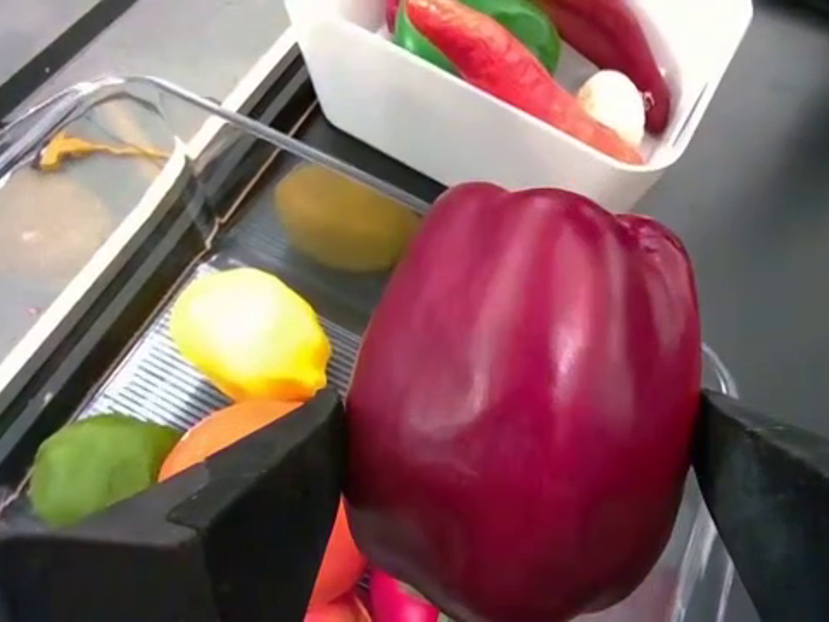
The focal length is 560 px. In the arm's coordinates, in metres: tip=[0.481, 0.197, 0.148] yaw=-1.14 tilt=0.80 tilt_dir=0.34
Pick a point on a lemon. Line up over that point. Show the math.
Lemon: at (253, 332)
Going straight down, the gripper lands at: (521, 414)
Error right in the picture ≈ -0.083 m
Error up in the picture ≈ 0.056 m
Picture right, in the arm's axes = (cos(yaw), sin(yaw)) = (cos(-1.14), sin(-1.14)) = (0.418, -0.909)
Picture up, in the arm's axes = (-sin(yaw), cos(yaw)) = (0.909, 0.418)
Move = error right × picture right + error up × picture up = -0.083 × (0.418, -0.909) + 0.056 × (0.909, 0.418) = (0.016, 0.099) m
Target = tip + move = (0.481, 0.197) + (0.016, 0.099) = (0.497, 0.296) m
Distance to move = √(0.016² + 0.099²) = 0.100 m
Lined up to begin with (within 0.02 m)? 0.100 ≥ 0.02, so no
